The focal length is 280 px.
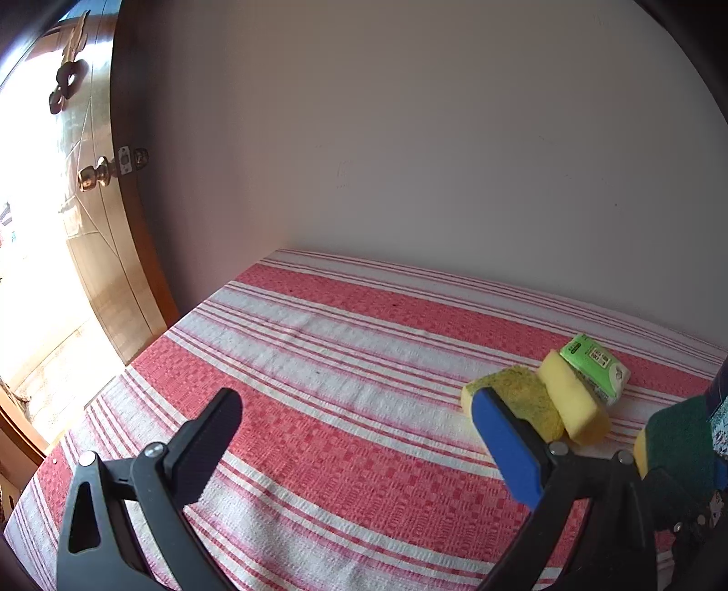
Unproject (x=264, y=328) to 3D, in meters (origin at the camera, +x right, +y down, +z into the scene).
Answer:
(-0.091, 0.019, 0.262)

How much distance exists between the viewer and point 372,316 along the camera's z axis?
275 mm

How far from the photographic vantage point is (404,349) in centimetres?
23.5

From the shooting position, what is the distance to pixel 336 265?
14.56 inches

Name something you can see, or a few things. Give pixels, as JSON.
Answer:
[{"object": "brass knob", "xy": [93, 177]}]

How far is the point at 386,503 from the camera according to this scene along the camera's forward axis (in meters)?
0.129

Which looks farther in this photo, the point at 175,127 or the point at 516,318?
the point at 175,127

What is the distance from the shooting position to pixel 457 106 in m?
0.240

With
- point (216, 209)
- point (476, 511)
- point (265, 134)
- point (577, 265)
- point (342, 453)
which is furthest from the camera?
point (216, 209)

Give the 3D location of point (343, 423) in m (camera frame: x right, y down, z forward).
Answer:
(-0.010, 0.077, 0.177)

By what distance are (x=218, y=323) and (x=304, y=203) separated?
0.219 metres

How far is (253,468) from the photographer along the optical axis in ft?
0.478

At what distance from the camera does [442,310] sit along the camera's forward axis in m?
0.281

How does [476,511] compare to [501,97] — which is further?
[501,97]

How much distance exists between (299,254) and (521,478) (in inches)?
15.39

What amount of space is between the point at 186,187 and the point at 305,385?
50.2 centimetres

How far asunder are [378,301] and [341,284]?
0.181 feet

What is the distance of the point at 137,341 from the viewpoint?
0.618 metres
